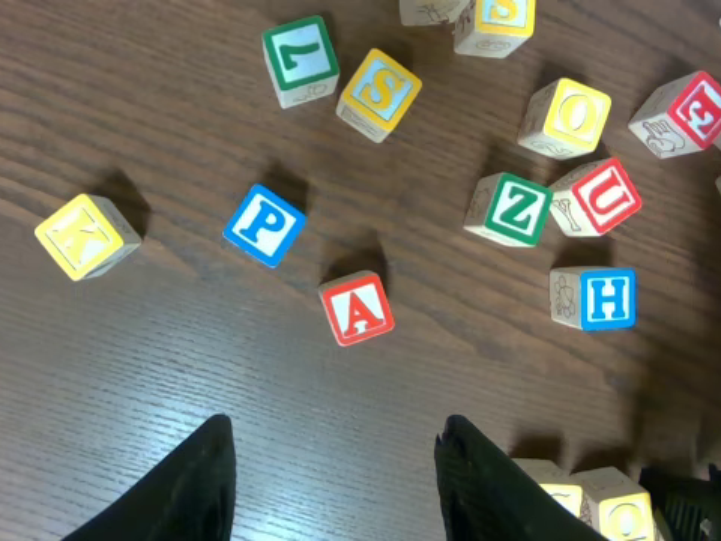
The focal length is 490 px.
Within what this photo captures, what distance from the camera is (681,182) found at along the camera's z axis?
29.3 centimetres

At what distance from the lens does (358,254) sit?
269mm

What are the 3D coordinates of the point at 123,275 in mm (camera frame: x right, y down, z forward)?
(-125, 3, 251)

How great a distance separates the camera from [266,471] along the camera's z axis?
26.8 centimetres

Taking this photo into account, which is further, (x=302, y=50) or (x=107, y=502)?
(x=107, y=502)

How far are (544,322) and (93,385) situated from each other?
25.3 cm

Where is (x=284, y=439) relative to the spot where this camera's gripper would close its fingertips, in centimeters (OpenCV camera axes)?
(-3.6, 6.0, 17.4)

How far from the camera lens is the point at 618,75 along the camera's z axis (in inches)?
11.18

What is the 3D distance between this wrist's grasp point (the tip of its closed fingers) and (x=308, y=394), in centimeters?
17.9

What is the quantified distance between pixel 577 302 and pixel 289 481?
0.602 feet

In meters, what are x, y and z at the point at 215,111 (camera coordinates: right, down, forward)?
(-0.077, -0.084, 0.253)

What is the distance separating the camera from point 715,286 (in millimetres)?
301

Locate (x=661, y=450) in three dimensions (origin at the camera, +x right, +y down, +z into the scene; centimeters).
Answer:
(18.1, 10.9, 30.3)

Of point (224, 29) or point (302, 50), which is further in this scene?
point (224, 29)

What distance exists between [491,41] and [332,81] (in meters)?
0.085

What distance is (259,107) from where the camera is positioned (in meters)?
0.256

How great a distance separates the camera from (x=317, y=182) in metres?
0.263

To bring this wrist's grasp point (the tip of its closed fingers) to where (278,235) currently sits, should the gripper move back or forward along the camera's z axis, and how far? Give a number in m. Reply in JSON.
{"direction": "forward", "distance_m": 0.136}

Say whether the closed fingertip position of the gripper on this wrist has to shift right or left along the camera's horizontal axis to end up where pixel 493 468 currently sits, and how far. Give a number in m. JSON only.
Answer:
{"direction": "right", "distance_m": 0.026}

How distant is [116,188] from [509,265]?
218 mm

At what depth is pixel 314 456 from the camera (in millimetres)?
272

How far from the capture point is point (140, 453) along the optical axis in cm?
25.8

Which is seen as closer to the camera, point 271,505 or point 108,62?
point 108,62

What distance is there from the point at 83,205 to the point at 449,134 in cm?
19.0

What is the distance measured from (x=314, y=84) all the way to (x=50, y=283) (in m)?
0.171
